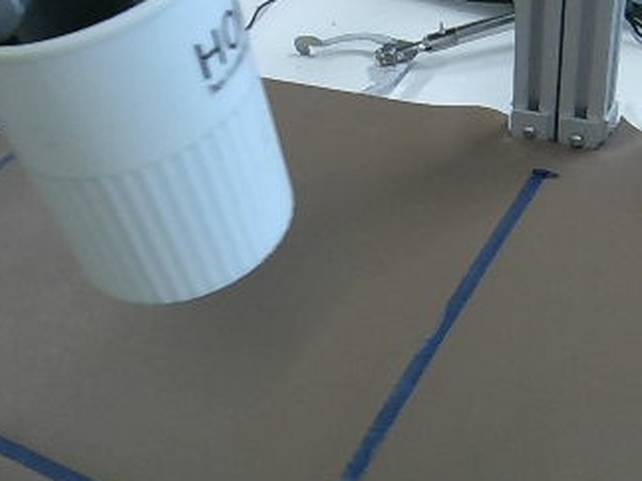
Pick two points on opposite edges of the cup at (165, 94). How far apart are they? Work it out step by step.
Actual size ≈ 8.7 cm
Edge pixels: (28, 176), (250, 44)
Apparent size = sqrt((250 - 28)^2 + (176 - 44)^2) = 258 px
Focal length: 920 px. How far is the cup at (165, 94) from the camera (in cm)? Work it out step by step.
Depth = focal length * actual size / apparent size = 920 * 8.7 / 258 = 31.0 cm
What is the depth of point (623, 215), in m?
0.575
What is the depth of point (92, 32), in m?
0.271
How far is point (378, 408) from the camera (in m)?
0.487
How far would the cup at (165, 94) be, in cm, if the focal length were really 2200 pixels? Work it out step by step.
Depth = focal length * actual size / apparent size = 2200 * 8.7 / 258 = 74.2 cm
